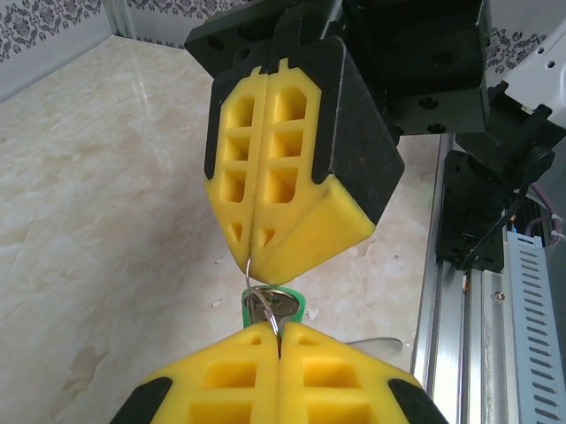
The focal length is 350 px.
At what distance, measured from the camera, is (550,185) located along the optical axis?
1.555 feet

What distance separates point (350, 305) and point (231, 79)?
0.290m

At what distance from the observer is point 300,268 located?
0.362 ft

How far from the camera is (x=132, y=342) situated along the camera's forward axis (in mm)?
326

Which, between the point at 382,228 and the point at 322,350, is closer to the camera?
the point at 322,350

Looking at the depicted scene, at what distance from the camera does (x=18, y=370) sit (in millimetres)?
308

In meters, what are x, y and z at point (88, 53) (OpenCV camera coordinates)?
(-0.386, -0.332, 0.706)

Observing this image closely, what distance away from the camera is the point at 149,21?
31.05 inches

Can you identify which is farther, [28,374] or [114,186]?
[114,186]

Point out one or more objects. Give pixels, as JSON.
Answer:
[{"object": "keyring", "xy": [266, 304]}]

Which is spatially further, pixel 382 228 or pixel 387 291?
pixel 382 228

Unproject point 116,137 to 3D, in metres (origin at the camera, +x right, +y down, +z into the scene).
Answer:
(-0.245, -0.118, 0.527)

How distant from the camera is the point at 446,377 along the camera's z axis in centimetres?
31.1

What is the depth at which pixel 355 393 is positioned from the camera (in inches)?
2.38

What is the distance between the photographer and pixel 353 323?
34.2 cm

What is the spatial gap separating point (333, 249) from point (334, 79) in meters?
0.050

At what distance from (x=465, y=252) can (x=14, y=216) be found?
21.03 inches

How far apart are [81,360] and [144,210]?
0.183 metres
